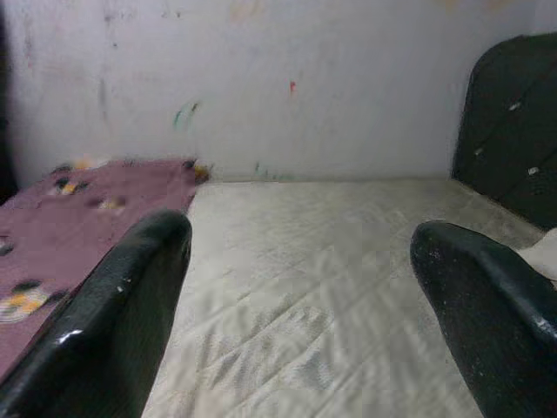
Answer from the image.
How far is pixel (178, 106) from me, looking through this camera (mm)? 1376
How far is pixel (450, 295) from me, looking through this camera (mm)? 82
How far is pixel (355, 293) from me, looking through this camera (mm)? 798
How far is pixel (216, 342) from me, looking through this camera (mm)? 656
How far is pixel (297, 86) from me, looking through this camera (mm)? 1381
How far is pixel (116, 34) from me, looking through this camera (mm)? 1266
